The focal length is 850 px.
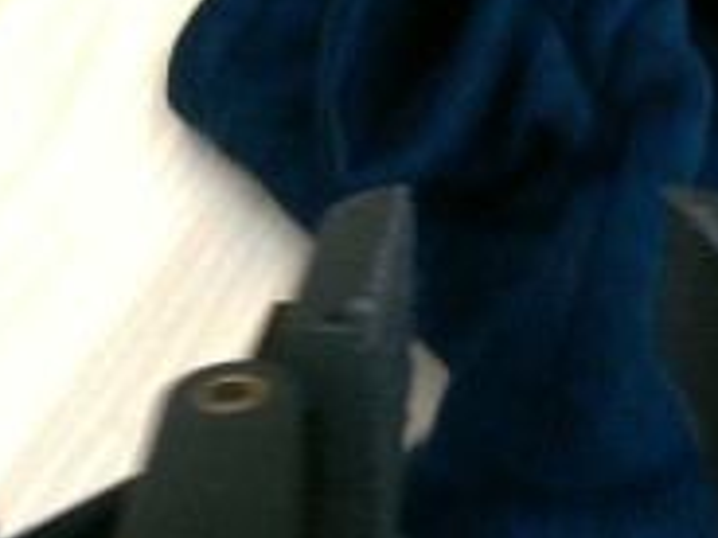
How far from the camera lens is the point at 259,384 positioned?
72 millimetres

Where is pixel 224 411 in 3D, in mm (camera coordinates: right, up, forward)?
(-10, -11, 68)

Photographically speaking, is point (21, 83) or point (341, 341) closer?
point (341, 341)

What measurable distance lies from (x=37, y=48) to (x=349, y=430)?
0.204 meters

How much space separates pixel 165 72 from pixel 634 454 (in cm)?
16.0

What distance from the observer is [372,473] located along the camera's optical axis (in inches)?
3.18

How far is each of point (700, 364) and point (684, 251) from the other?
0.50 inches

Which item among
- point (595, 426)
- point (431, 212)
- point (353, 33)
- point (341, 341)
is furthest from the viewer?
point (431, 212)

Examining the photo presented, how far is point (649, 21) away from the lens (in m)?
0.179

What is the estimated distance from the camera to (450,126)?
0.193 meters

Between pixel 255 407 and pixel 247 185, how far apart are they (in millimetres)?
169

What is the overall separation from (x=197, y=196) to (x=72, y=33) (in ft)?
0.202

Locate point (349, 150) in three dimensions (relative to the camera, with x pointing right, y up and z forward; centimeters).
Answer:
(-0.2, 2.8, 20.1)

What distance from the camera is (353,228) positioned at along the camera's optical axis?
0.096 meters

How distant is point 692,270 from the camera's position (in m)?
0.090

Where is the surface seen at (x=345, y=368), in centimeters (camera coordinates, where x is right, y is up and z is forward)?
(-0.1, -0.9, 7.6)

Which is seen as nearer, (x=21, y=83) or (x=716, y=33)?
(x=716, y=33)

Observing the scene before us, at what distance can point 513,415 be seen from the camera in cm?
17.4

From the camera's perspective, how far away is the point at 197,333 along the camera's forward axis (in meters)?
0.226

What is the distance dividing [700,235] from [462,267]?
0.393ft

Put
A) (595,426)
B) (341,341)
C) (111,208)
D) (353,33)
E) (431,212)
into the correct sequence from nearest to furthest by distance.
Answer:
(341,341) < (595,426) < (353,33) < (431,212) < (111,208)

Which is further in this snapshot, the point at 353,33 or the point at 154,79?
the point at 154,79

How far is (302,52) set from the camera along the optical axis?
217 millimetres
